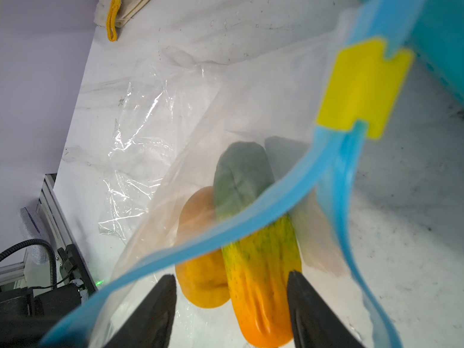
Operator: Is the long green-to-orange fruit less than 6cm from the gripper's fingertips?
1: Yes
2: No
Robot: 1: Yes
